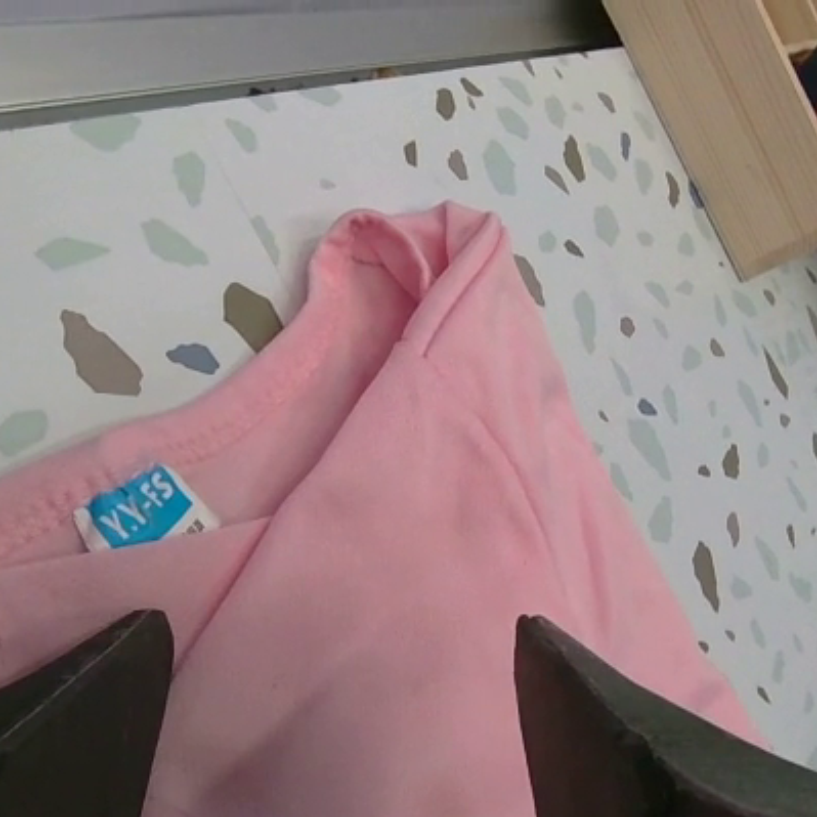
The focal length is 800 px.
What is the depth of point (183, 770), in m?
0.145
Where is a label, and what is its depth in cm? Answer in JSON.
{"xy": [154, 506], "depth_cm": 15.4}
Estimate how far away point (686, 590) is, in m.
0.275
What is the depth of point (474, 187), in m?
0.259
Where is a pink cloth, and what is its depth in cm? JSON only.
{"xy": [404, 482], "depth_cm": 18.8}
